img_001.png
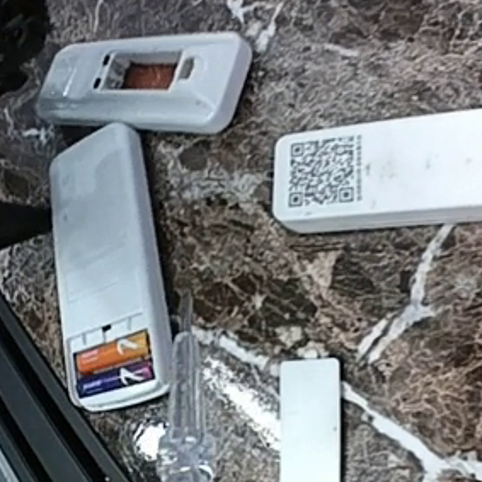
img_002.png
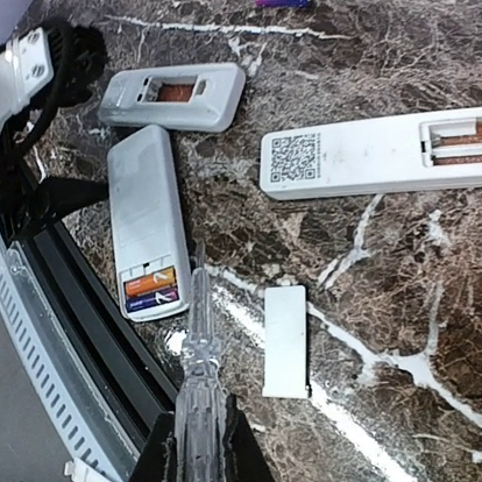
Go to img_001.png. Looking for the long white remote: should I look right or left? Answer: Left.
